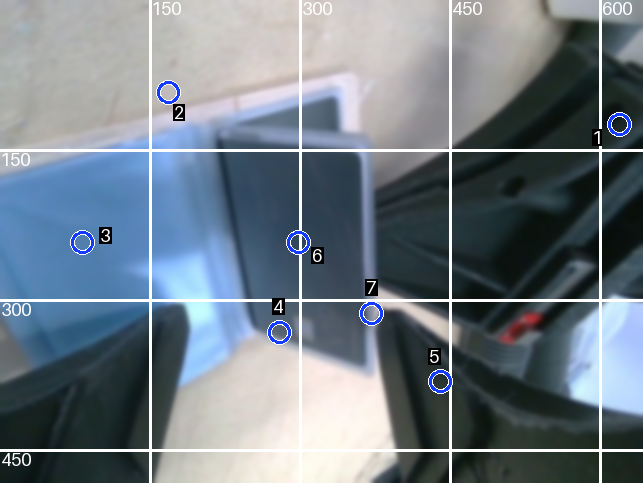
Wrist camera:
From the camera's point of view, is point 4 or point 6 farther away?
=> Point 4.
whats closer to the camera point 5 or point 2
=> Point 5.
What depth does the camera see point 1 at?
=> 12.9 centimetres.
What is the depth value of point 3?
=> 13.6 centimetres.
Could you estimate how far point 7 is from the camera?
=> 15.2 centimetres.
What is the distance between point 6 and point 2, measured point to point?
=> 6.6 centimetres.
